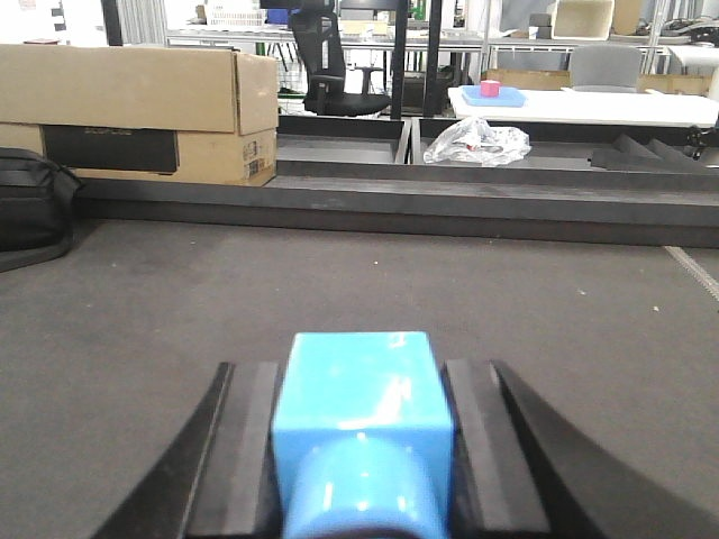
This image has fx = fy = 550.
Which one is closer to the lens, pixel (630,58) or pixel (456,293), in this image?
pixel (456,293)
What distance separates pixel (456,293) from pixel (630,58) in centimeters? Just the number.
244.4
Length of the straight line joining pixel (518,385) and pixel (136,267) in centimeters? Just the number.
80.7
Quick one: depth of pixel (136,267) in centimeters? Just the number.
82.6
